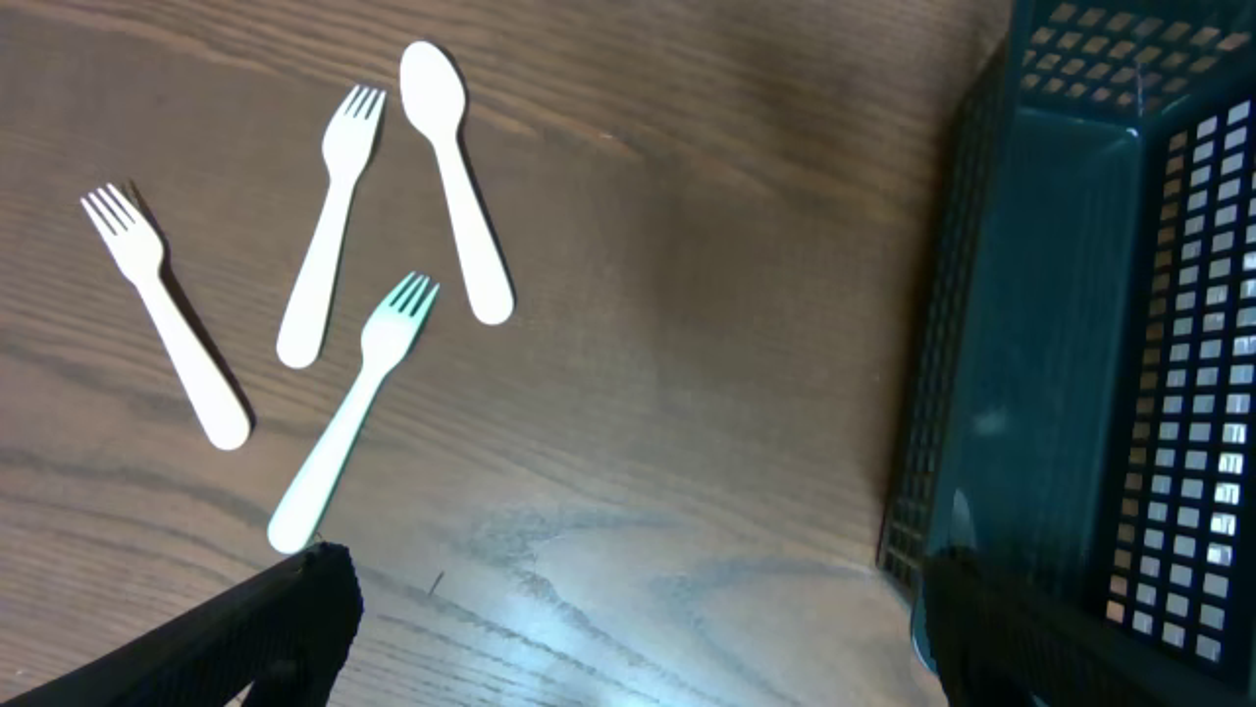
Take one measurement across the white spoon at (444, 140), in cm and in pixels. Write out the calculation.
Real size: about 16.5 cm
Edges: (420, 41), (490, 325)
Apparent size = sqrt((490 - 420)^2 + (325 - 41)^2) = 292 px
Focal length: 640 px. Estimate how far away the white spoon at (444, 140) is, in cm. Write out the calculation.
Distance = focal length * real size / apparent size = 640 * 16.5 / 292 = 36.2 cm
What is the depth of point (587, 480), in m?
0.330
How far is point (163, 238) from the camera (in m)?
0.350
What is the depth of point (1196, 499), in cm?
26.4
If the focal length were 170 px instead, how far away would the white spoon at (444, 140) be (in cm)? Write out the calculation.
Distance = focal length * real size / apparent size = 170 * 16.5 / 292 = 9.6 cm
